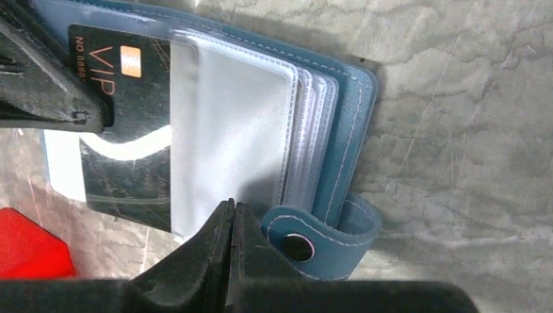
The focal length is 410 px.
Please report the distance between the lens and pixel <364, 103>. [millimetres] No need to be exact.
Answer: ~120 mm
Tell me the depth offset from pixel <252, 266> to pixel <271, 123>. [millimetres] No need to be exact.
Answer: ~45 mm
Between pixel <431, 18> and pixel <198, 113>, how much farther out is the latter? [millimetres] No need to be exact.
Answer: ~40 mm
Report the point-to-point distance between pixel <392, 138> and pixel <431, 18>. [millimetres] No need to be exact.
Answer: ~35 mm
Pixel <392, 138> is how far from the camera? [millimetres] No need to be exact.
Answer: ~124 mm
